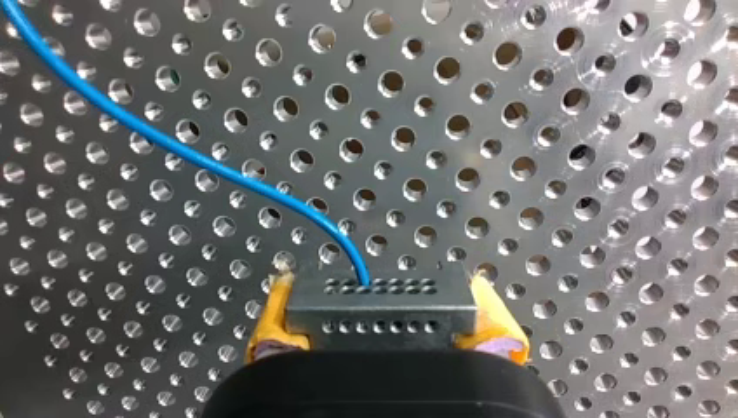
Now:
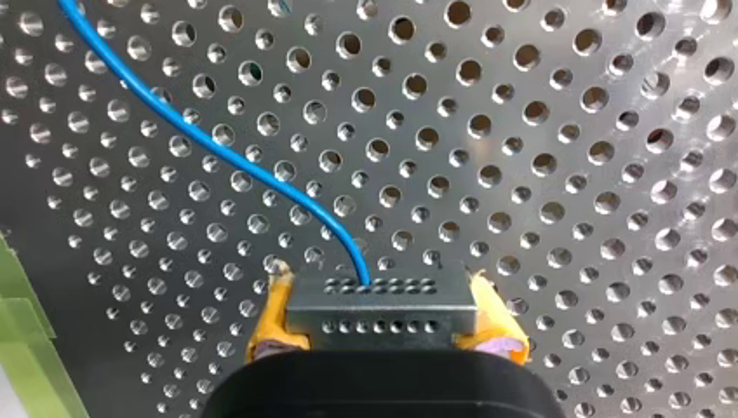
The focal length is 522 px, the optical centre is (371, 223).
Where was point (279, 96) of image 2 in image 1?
[248, 93]
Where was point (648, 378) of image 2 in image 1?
[627, 390]
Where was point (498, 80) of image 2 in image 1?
[477, 80]
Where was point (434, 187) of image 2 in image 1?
[410, 190]
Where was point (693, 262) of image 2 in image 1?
[674, 271]
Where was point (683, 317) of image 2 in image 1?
[662, 328]
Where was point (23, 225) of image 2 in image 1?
out of view
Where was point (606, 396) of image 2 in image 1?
[583, 408]
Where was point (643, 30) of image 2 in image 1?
[625, 30]
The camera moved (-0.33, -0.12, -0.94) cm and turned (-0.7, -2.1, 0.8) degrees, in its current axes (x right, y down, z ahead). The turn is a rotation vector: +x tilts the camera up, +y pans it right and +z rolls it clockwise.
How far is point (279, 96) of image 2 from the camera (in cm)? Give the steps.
In image 1: (248, 93)
Lens distortion: small
With the camera's turn undone = (248, 93) rotated by (0.7, 2.1, -0.8) degrees = (266, 89)
Parallax in x = 266 - 279 = -13 px
Pixels from centre = 266 - 371 = -105 px
Depth = (focal length * move right - pixels from centre * move ahead) / parallax = (522 * (-0.33) - (-105) * (-0.94)) / (-13) = (-172.26 - 98.7) / (-13) = -270.96 / (-13) = 20.8 cm
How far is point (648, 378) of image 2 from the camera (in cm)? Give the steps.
In image 1: (627, 390)
Lens distortion: small
With the camera's turn undone = (627, 390) rotated by (0.7, 2.1, -0.8) degrees = (652, 382)
Parallax in x = 652 - 648 = 4 px, too small to triangulate
Depth: about 23.0 cm
